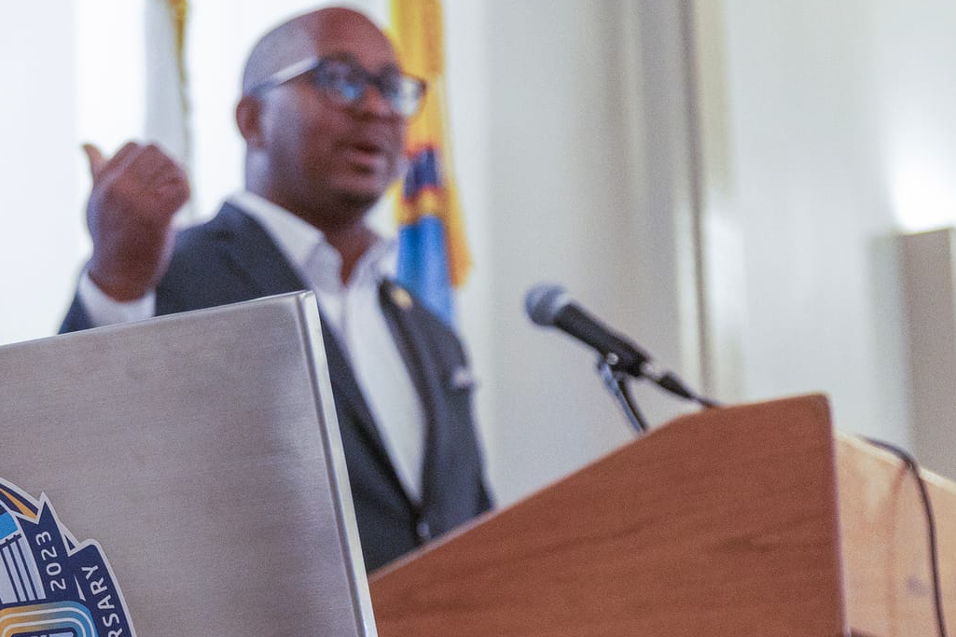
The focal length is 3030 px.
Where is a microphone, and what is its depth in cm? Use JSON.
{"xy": [601, 338], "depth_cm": 225.3}
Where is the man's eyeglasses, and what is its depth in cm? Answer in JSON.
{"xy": [353, 82], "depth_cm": 274.2}
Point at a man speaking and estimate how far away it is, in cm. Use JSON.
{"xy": [369, 321], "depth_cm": 271.7}
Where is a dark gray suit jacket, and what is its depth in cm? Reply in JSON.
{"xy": [371, 483], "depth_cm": 265.8}
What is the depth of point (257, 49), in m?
2.685
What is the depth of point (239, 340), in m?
1.546
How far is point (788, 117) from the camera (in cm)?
332.2
